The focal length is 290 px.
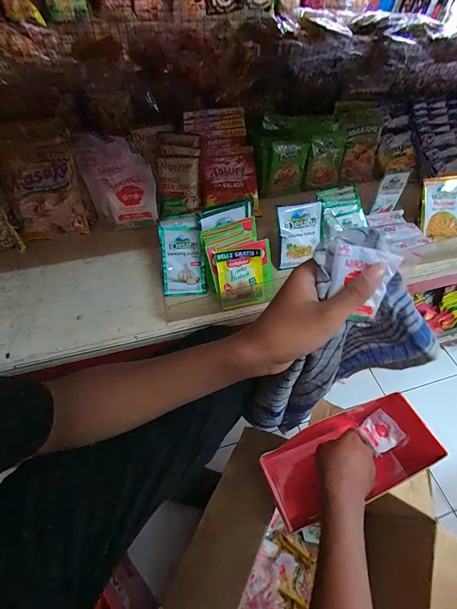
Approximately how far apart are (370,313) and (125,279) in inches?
14.79

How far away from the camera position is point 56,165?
50.2 cm

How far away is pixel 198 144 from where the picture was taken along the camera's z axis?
55.3cm

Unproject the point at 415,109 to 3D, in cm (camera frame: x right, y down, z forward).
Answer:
(43.8, -45.8, 67.5)

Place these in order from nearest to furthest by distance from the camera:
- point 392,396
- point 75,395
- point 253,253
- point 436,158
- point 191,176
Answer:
1. point 75,395
2. point 253,253
3. point 392,396
4. point 191,176
5. point 436,158

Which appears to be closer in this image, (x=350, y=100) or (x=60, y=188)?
(x=60, y=188)

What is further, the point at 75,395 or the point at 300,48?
the point at 300,48

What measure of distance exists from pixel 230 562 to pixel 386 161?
84.9 cm

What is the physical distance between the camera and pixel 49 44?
60.9 centimetres

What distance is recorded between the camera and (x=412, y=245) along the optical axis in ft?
1.708

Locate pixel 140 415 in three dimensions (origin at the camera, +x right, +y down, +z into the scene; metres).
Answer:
(-0.094, 0.118, 0.306)

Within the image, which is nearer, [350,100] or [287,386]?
[287,386]

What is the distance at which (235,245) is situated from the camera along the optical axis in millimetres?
422

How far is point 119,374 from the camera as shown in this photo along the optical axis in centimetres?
32.7

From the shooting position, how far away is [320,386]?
1.123ft

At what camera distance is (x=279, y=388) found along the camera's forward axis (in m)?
0.337

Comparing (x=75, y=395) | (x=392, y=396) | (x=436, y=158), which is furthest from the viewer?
(x=436, y=158)

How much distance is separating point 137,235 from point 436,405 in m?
0.999

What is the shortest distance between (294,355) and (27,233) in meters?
0.539

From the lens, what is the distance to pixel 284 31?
629mm

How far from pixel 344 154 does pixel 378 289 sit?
517 millimetres

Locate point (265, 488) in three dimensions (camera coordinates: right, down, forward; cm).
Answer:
(6.4, 32.0, 50.1)

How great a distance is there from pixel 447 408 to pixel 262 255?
0.874m
